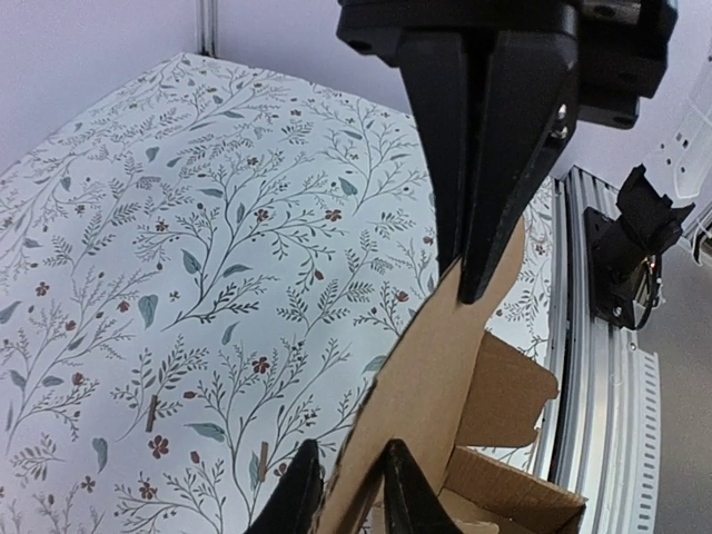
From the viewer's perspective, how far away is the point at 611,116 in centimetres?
10.4

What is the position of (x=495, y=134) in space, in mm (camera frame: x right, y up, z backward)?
(35, 31, -86)

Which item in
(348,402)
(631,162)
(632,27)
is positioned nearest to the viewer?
(632,27)

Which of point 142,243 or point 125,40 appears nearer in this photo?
point 142,243

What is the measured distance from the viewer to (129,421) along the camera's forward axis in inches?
9.41

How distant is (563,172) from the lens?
58.1 centimetres

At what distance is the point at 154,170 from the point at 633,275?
62.4 centimetres

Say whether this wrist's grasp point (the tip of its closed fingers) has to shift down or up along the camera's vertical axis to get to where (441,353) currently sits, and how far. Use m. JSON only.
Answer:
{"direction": "up", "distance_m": 0.025}

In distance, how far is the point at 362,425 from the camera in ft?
0.240

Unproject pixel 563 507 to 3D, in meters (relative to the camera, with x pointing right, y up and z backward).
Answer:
(0.135, -0.158, -0.181)

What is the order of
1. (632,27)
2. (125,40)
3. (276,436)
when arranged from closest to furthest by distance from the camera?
(632,27)
(276,436)
(125,40)

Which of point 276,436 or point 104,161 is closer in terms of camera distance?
point 276,436

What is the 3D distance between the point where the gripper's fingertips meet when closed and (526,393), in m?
0.119

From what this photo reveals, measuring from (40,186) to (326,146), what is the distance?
1.248 feet

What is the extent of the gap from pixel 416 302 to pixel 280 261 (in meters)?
0.133

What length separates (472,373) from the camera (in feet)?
0.572

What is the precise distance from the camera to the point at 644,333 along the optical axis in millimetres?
370

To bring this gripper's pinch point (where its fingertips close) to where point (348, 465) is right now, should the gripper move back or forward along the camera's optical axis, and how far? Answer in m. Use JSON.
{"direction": "back", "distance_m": 0.020}

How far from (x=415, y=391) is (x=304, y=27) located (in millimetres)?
646

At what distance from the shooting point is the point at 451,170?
0.098 metres

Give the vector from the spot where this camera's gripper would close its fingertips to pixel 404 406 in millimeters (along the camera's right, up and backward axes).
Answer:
(13, 15, -1)

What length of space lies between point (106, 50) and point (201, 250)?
41.5cm

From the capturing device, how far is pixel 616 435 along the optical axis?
0.287 meters

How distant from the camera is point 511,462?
26.6 centimetres

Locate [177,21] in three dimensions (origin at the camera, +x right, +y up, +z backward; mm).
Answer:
(-325, 443, -556)

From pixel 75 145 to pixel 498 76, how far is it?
21.55 inches

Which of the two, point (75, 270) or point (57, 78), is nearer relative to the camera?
point (75, 270)
